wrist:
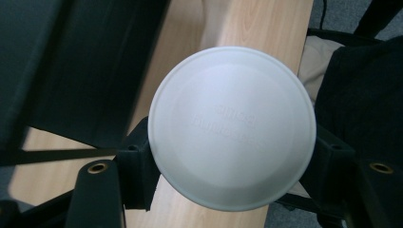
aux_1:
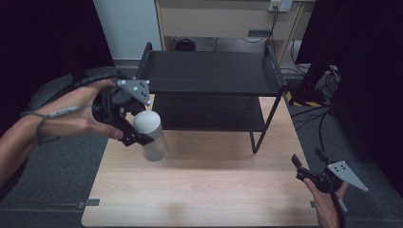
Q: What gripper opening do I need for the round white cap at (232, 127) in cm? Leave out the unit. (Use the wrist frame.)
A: 6.4
